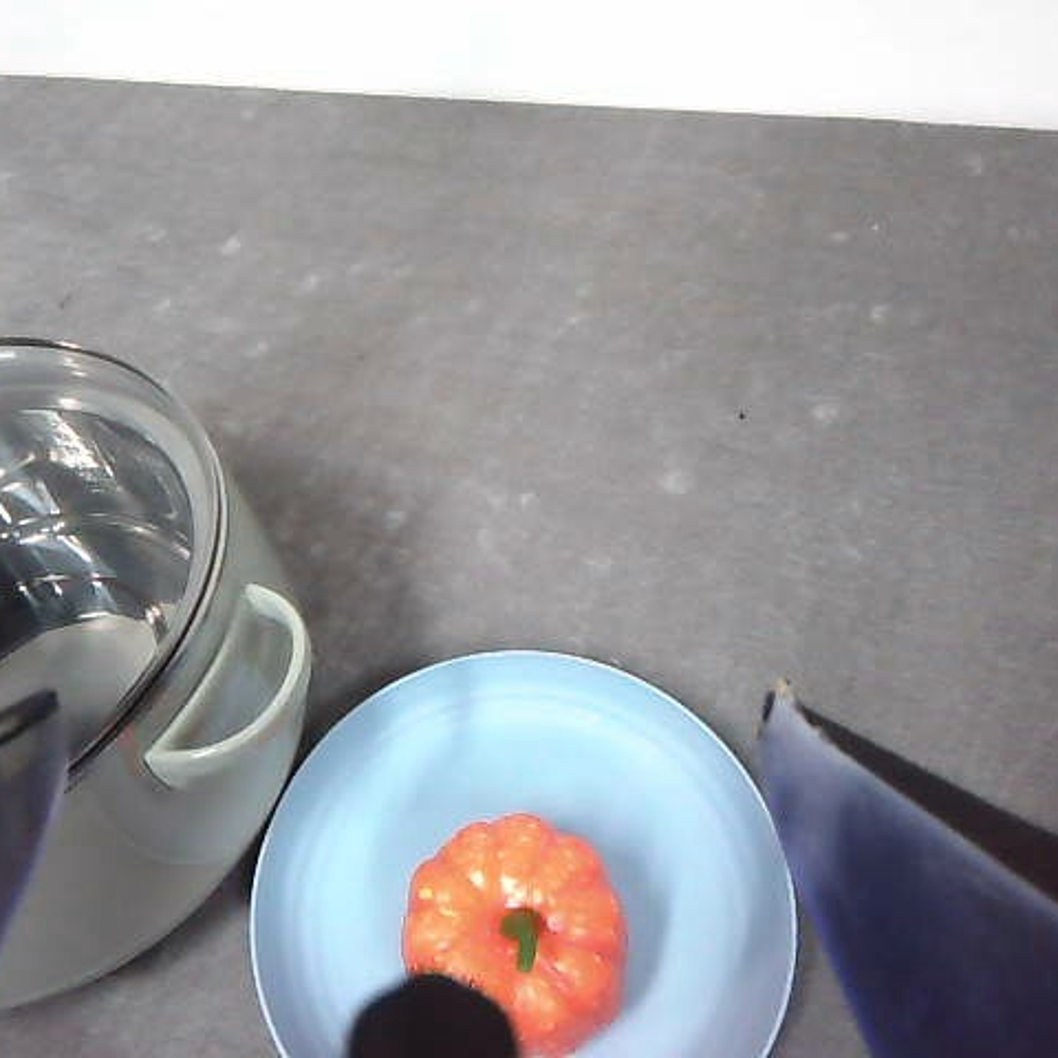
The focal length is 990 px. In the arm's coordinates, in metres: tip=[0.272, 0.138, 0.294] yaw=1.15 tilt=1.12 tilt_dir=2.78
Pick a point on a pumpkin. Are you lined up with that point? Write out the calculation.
Pumpkin: at (514, 902)
Going straight down, the gripper lands: below the picture
Offset right in the picture ≈ 0.007 m
Offset up in the picture ≈ 0.061 m
Picture right, in the arm's axes = (cos(yaw), sin(yaw)) = (cos(1.15), sin(1.15)) = (0.408, 0.913)
Picture up, in the arm's axes = (-sin(yaw), cos(yaw)) = (-0.913, 0.408)
Move = offset right * picture right + offset up * picture up = 0.007 * (0.408, 0.913) + 0.061 * (-0.913, 0.408) = (-0.053, 0.031) m
Target = tip + move = (0.272, 0.138) + (-0.053, 0.031) = (0.219, 0.169) m
Length of the move = sqrt((-0.053)^2 + 0.031^2) = 0.061 m
Lined up (within 0.02 m)? 0.061 >= 0.02, so no
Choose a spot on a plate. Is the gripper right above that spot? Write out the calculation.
Plate: at (640, 796)
Going straight down, the gripper lands: below the picture
Offset right in the picture ≈ 0.059 m
Offset up in the picture ≈ 0.121 m
Picture right, in the arm's axes = (cos(yaw), sin(yaw)) = (cos(1.15), sin(1.15)) = (0.408, 0.913)
Picture up, in the arm's axes = (-sin(yaw), cos(yaw)) = (-0.913, 0.408)
Move = offset right * picture right + offset up * picture up = 0.059 * (0.408, 0.913) + 0.121 * (-0.913, 0.408) = (-0.086, 0.103) m
Target = tip + move = (0.272, 0.138) + (-0.086, 0.103) = (0.186, 0.241) m
Length of the move = sqrt((-0.086)^2 + 0.103^2) = 0.134 m
Lined up (within 0.02 m)? 0.134 >= 0.02, so no
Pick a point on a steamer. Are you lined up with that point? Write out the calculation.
Steamer: at (170, 818)
Going straight down, the gripper lands: below the picture
Offset right in the picture ≈ -0.107 m
Offset up in the picture ≈ 0.085 m
Picture right, in the arm's axes = (cos(yaw), sin(yaw)) = (cos(1.15), sin(1.15)) = (0.408, 0.913)
Picture up, in the arm's axes = (-sin(yaw), cos(yaw)) = (-0.913, 0.408)
Move = offset right * picture right + offset up * picture up = -0.107 * (0.408, 0.913) + 0.085 * (-0.913, 0.408) = (-0.121, -0.063) m
Target = tip + move = (0.272, 0.138) + (-0.121, -0.063) = (0.151, 0.075) m
Length of the move = sqrt((-0.121)^2 + (-0.063)^2) = 0.136 m
Lined up (within 0.02 m)? 0.136 >= 0.02, so no
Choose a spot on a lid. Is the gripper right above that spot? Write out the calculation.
Lid: at (45, 519)
Going straight down, the gripper lands: below the picture
Offset right in the picture ≈ -0.196 m
Offset up in the picture ≈ 0.242 m
Picture right, in the arm's axes = (cos(yaw), sin(yaw)) = (cos(1.15), sin(1.15)) = (0.408, 0.913)
Picture up, in the arm's axes = (-sin(yaw), cos(yaw)) = (-0.913, 0.408)
Move = offset right * picture right + offset up * picture up = -0.196 * (0.408, 0.913) + 0.242 * (-0.913, 0.408) = (-0.301, -0.080) m
Target = tip + move = (0.272, 0.138) + (-0.301, -0.080) = (-0.029, 0.058) m
Length of the move = sqrt((-0.301)^2 + (-0.080)^2) = 0.311 m
Lined up (within 0.02 m)? 0.311 >= 0.02, so no
